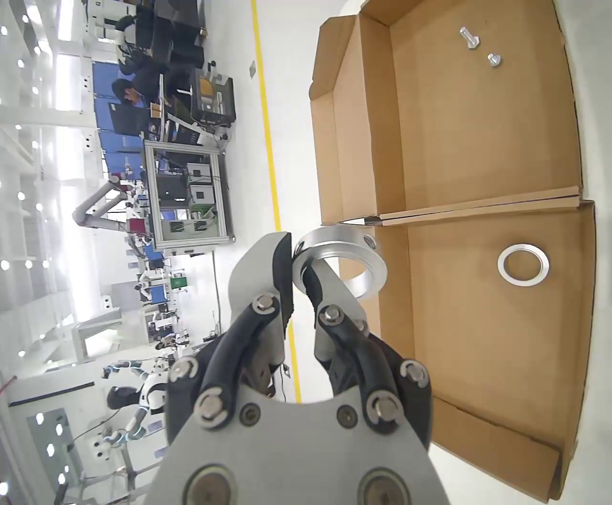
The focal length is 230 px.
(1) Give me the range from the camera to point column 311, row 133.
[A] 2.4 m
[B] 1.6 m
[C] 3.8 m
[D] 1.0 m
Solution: [B]
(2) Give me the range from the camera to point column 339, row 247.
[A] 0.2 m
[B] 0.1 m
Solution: [B]
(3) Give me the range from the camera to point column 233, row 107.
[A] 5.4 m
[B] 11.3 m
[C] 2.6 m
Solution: [C]
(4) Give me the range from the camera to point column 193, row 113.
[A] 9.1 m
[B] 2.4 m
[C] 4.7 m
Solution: [B]
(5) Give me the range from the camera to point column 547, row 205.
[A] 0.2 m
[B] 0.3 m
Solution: [A]
